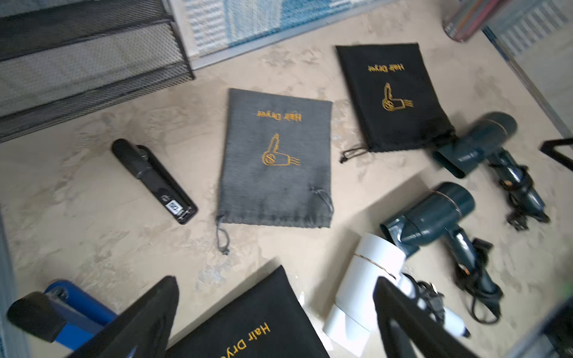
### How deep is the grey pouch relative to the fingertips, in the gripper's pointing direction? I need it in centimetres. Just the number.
26.7

